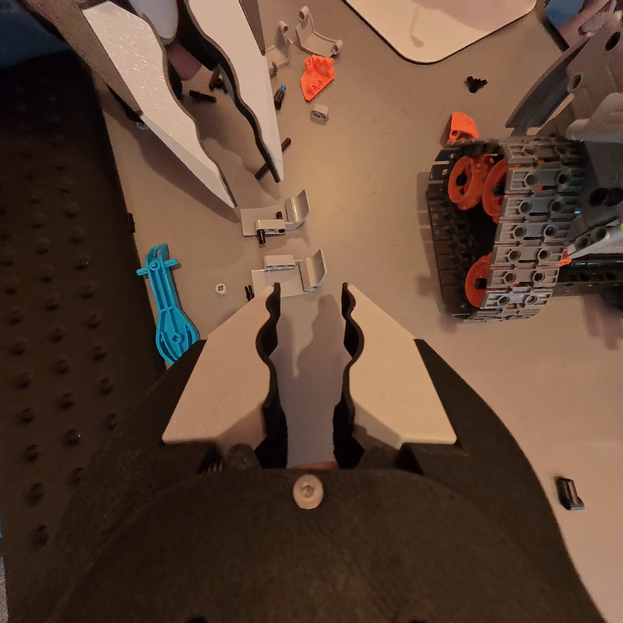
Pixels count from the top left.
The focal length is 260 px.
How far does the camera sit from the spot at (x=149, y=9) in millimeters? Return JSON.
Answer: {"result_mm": 142}
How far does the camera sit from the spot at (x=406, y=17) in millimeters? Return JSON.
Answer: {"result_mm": 261}
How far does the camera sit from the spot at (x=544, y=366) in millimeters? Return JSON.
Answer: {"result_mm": 180}
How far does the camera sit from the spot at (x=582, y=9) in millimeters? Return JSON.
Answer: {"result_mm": 231}
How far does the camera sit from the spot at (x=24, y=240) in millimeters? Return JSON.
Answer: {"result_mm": 182}
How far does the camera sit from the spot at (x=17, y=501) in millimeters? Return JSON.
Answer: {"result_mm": 143}
